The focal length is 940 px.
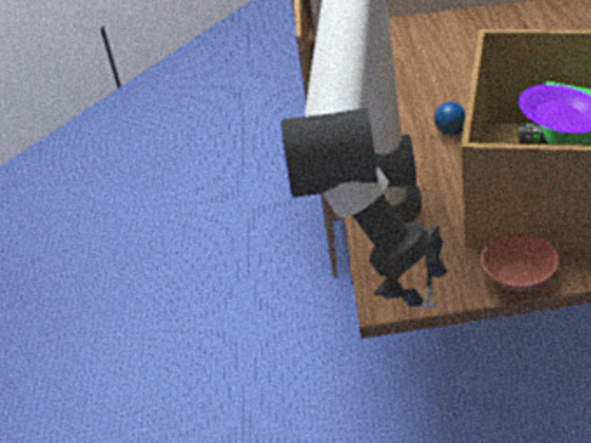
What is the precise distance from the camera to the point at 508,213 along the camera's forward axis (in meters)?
1.573

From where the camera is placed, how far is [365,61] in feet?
4.031

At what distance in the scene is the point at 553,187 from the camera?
4.971 ft

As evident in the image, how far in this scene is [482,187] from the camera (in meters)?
1.549

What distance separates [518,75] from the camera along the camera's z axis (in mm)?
1833

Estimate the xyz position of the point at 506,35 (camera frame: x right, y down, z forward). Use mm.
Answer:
(410, -364, 1782)

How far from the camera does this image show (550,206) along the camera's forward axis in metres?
1.542

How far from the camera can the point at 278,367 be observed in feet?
8.884

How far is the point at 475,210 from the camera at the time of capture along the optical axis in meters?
1.584

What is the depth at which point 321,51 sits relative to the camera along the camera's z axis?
1218mm
